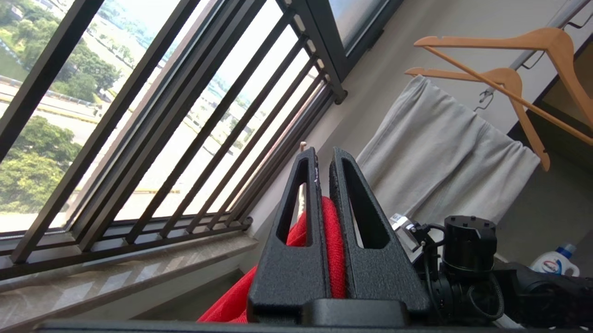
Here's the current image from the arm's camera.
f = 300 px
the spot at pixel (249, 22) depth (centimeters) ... 66
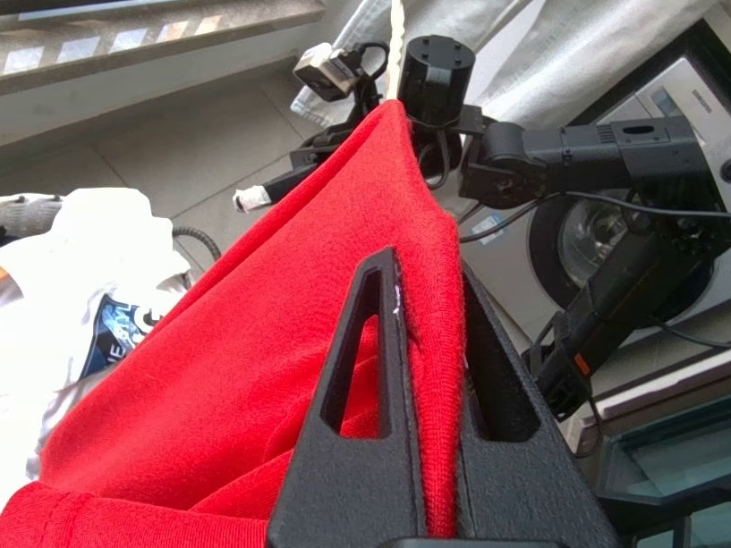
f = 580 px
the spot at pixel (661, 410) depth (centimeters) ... 165
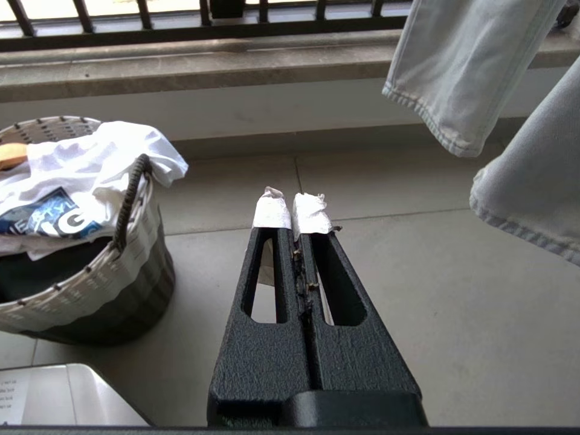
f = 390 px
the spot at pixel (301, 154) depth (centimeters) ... 109
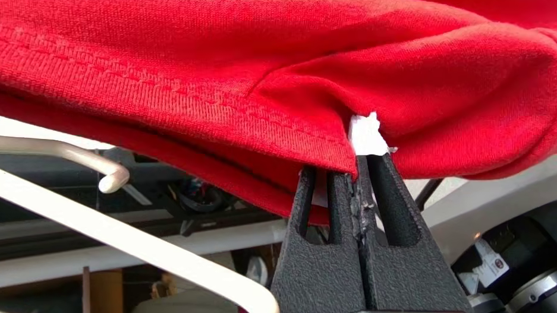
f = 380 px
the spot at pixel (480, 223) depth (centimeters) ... 52
